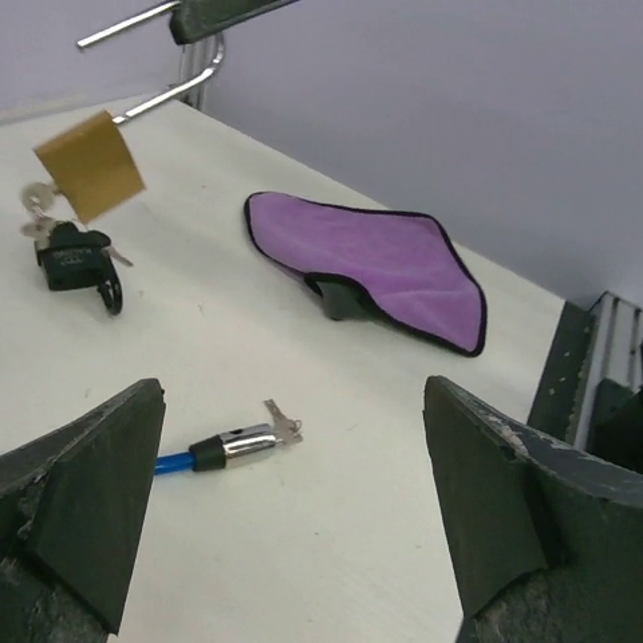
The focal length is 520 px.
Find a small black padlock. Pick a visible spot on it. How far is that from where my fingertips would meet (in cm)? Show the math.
Where the fingertips would meet: at (291, 388), depth ≈ 14.9 cm
Small black padlock: at (73, 255), depth ≈ 46.5 cm
Forward = object depth - fingertip depth = 46.5 - 14.9 = 31.6 cm
Right of the fingertips ≈ -20.1 cm
Down from the fingertips ≈ -7.8 cm
Distance = √(forward² + right² + down²) = √(31.6² + (-20.1)² + (-7.8)²) = 38.3 cm
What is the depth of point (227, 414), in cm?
41.2
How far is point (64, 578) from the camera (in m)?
0.086
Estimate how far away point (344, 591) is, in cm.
33.3
